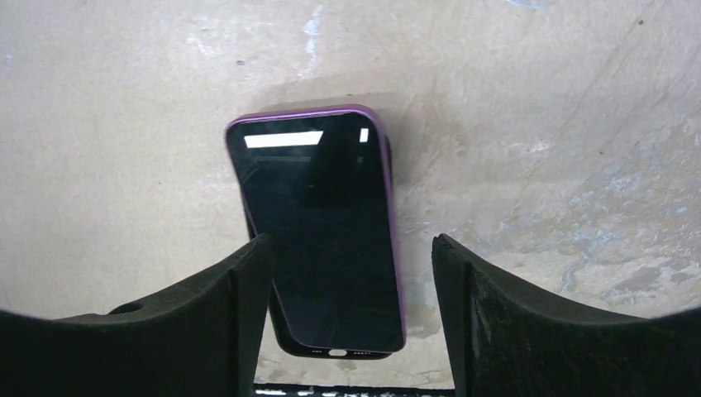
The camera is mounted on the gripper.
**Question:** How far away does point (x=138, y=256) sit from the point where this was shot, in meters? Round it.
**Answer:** Maybe 0.22 m.

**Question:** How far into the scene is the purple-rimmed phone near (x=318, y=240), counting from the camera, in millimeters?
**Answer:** 175 mm.

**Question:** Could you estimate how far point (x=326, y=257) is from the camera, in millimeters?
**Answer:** Looks like 180 mm.

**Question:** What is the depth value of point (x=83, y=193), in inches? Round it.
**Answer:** Maybe 8 in.

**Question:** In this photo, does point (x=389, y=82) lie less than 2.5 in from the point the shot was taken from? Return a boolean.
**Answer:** false

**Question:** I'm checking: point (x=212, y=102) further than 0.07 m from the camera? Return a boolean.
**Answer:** true

